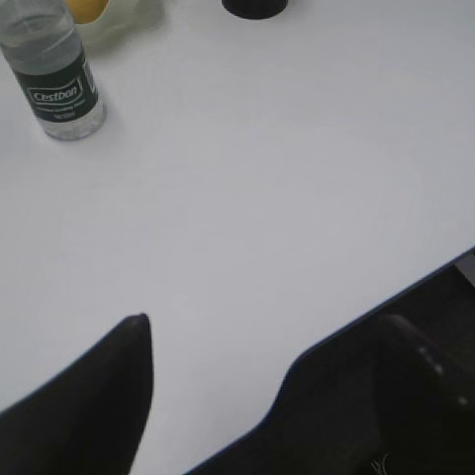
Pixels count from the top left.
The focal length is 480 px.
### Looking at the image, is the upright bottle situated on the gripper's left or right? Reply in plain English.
I'm going with left.

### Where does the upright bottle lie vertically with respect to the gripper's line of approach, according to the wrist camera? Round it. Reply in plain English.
Go 2 inches up.

